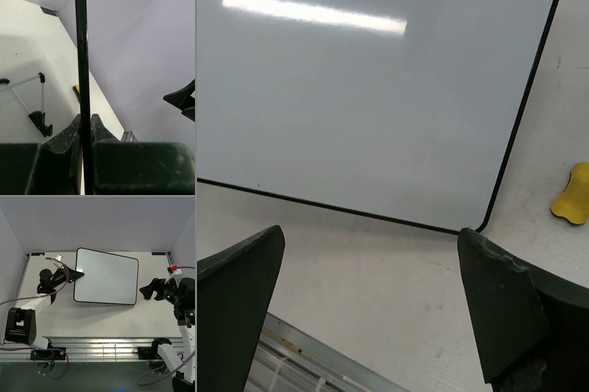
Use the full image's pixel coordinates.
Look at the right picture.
State whether the whiteboard at pixel x=342, y=100 appears left or right of the gripper. Answer in a sentence.
Answer: Relative to my fingers, the whiteboard at pixel x=342, y=100 is on my left.
State whether the yellow eraser at pixel x=580, y=193 appears left or right of the gripper. Answer in a sentence.
Answer: Relative to my fingers, the yellow eraser at pixel x=580, y=193 is on my right.
In the direction the gripper is pointing, how far off is the whiteboard at pixel x=342, y=100? No need to be exact. Answer in a sentence.
Answer: To be level with the whiteboard at pixel x=342, y=100, the gripper must still advance 21 cm.
